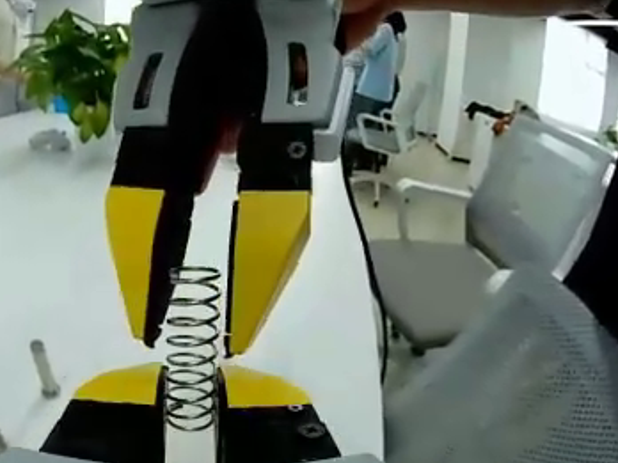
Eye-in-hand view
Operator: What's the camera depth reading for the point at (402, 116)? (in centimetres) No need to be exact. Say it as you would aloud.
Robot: Two hundred seventy-five centimetres.
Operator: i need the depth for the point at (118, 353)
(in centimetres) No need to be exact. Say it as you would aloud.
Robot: Twenty-nine centimetres.
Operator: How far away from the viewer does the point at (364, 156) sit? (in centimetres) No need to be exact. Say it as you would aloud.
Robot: Three hundred twenty-four centimetres.
